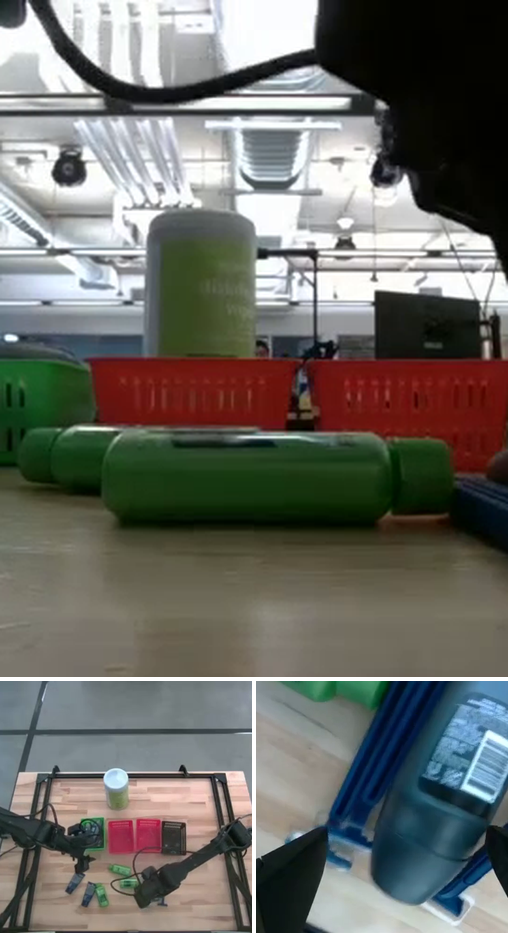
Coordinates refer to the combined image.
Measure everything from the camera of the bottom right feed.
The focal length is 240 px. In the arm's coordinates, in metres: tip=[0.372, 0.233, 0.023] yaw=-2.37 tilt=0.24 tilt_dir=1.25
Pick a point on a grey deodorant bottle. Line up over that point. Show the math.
Grey deodorant bottle: pixel (465, 763)
Going straight down, the gripper lands at: (413, 840)
Offset right in the image ≈ 0.018 m
Offset up in the image ≈ 0.038 m
Image right, in the arm's axes = (cos(yaw), sin(yaw)) = (cos(-2.37), sin(-2.37)) = (-0.717, -0.697)
Image up, in the arm's axes = (-sin(yaw), cos(yaw)) = (0.697, -0.717)
Move = offset right × image right + offset up × image up = 0.018 × (-0.717, -0.697) + 0.038 × (0.697, -0.717) = (0.014, -0.040) m
New position = tip + move = (0.372, 0.233) + (0.014, -0.040) = (0.386, 0.193) m
Distance to move = √(0.014² + (-0.040)²) = 0.042 m
Lined up before the move (within 0.02 m)? 0.042 ≥ 0.02, so no
